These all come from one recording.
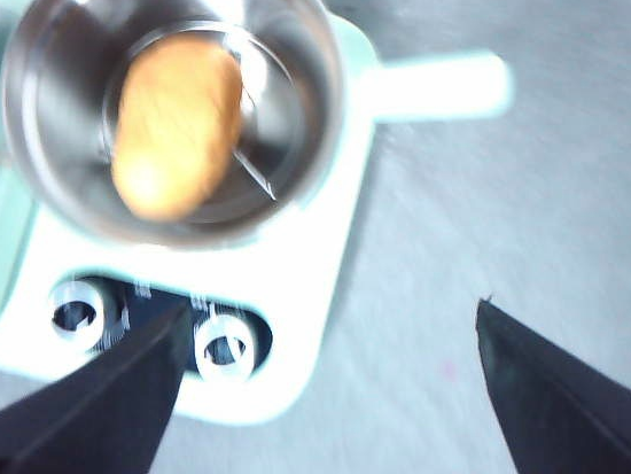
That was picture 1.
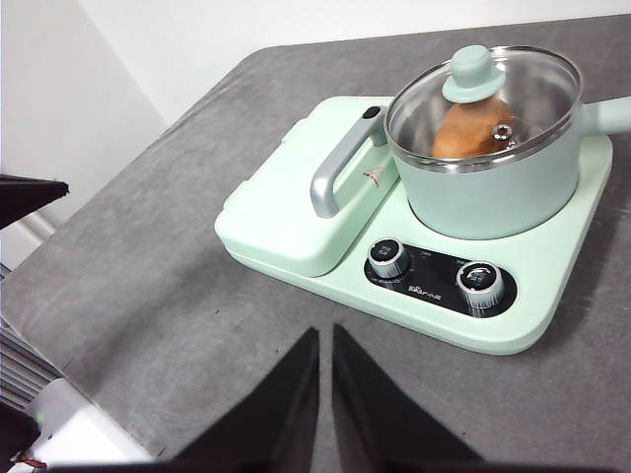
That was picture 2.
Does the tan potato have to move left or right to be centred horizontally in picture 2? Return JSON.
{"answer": "left"}

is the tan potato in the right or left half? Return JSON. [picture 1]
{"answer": "left"}

